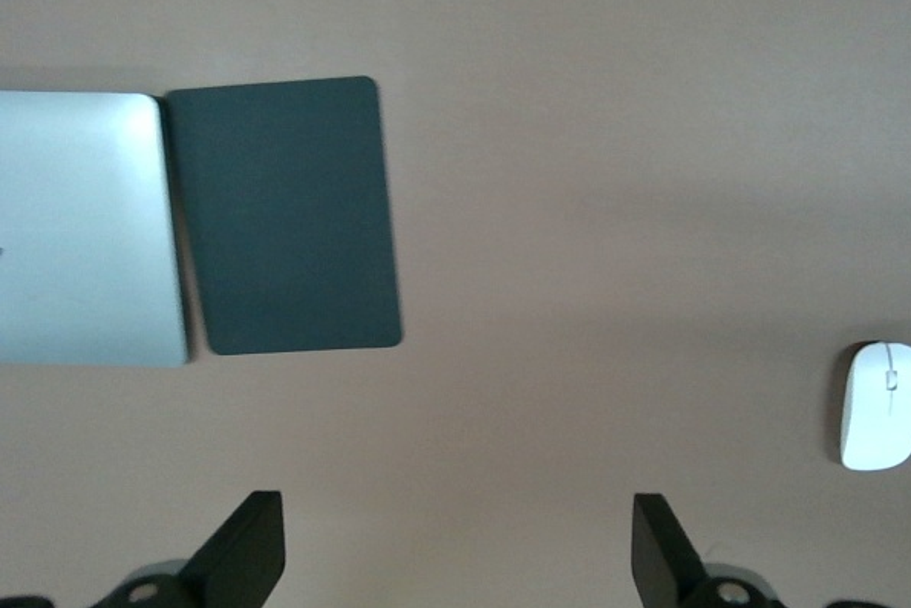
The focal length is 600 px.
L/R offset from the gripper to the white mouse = right by 12.5 inches
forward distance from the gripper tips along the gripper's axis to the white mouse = 11.8 inches
